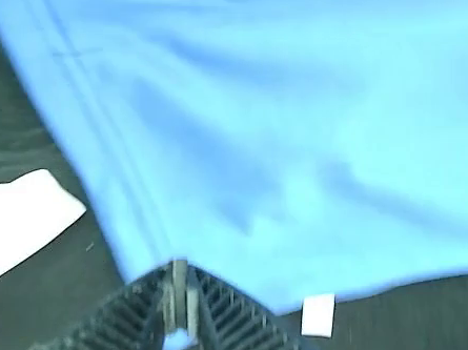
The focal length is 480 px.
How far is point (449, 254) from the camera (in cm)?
20.7
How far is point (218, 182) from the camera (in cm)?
20.4
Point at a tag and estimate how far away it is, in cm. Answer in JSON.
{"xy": [319, 316], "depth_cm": 20.7}
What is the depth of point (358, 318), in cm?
20.9
